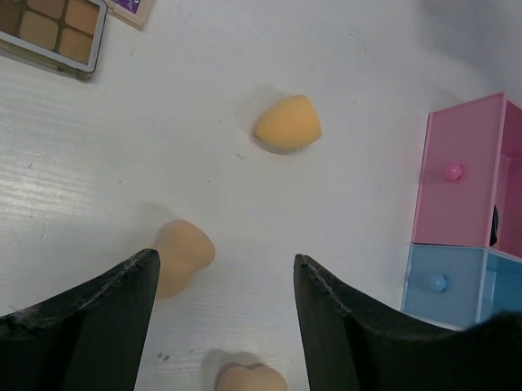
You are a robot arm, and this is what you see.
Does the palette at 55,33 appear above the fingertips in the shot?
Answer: Yes.
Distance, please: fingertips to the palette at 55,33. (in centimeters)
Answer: 17.9 centimeters in a straight line.
